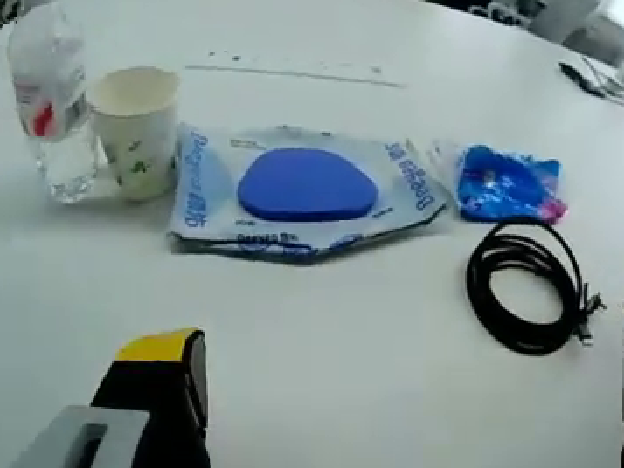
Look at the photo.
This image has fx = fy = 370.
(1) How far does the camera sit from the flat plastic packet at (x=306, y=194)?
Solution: It's about 28.1cm away.
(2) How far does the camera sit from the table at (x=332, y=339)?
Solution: It's about 22.3cm away.
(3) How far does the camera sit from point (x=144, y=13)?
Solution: It's about 50.6cm away.
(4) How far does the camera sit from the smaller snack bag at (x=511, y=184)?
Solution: It's about 33.2cm away.
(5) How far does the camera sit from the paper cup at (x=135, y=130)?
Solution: It's about 21.1cm away.
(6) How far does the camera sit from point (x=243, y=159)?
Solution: It's about 29.5cm away.
